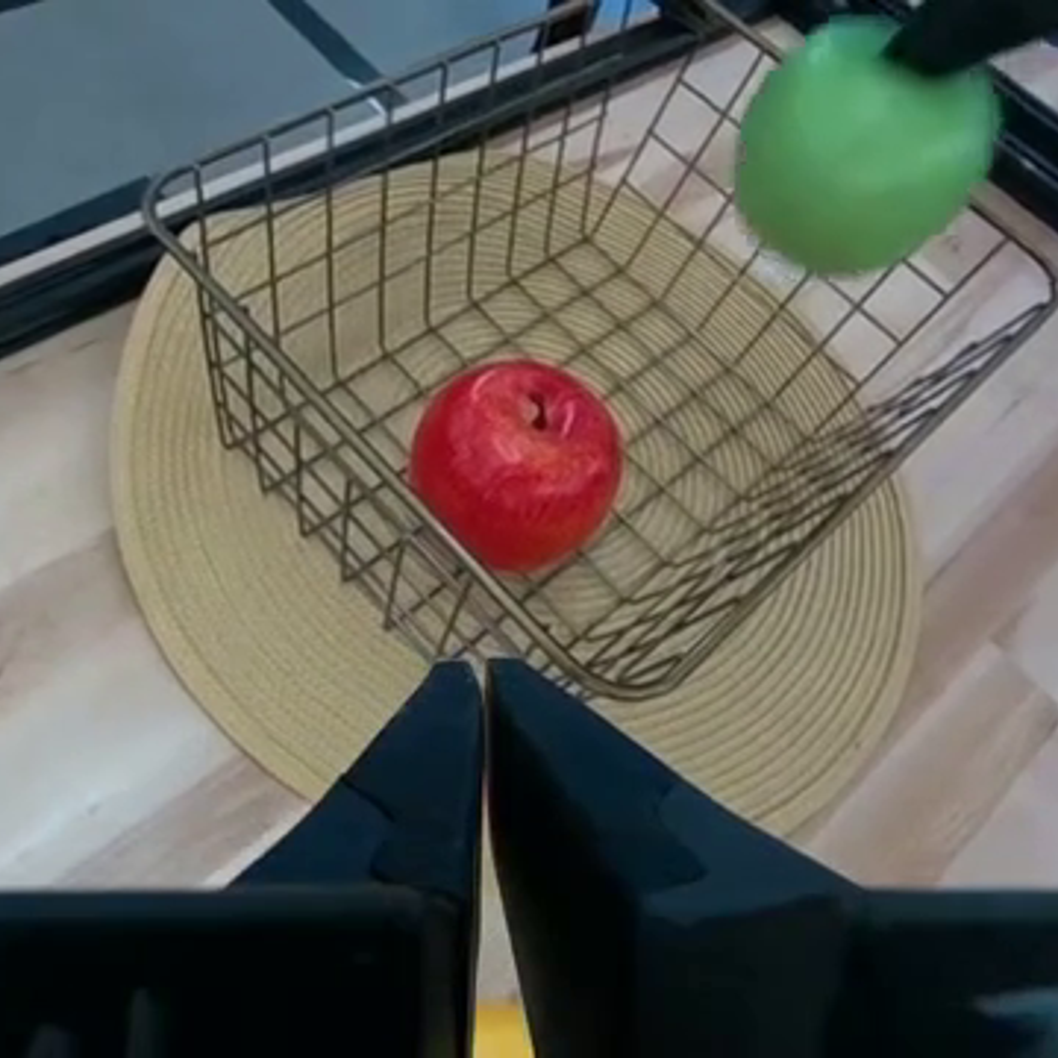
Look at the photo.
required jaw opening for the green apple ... 0.076m
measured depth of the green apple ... 0.290m
